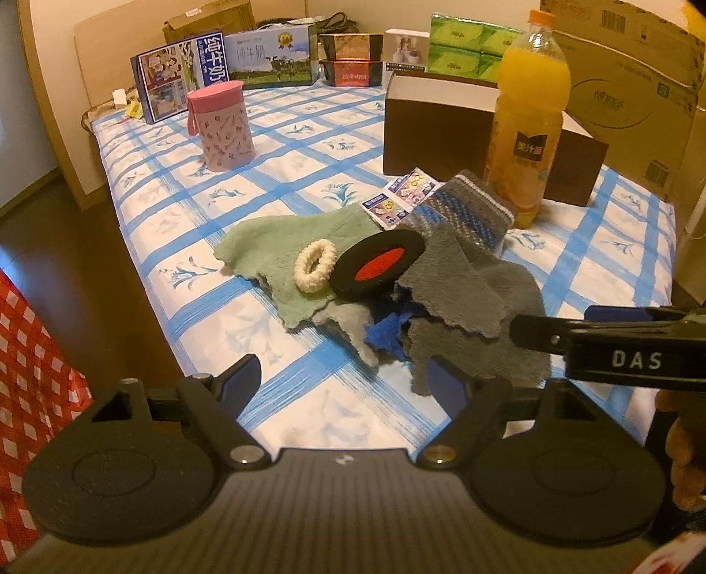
Scanning the photo from top to bottom, do you reach the pink cup after the black-and-red disc? -> no
Which sideways nudge to the pink cup is the risky one with the black-and-red disc nearby, left or right from the camera's view? -> right
If the pink cup started tipping sideways toward the black-and-red disc, which side of the pink cup, right or left as the camera sees it, would need a brace? -> right
A gripper starting at the camera moves straight at a fixed speed. Which of the pink cup or the orange juice bottle at pixel (525,128) takes less time to reach? -> the orange juice bottle
If the camera pans right, does the orange juice bottle at pixel (525,128) leave the frame earlier or later than whatever is at the centre right now? -> later
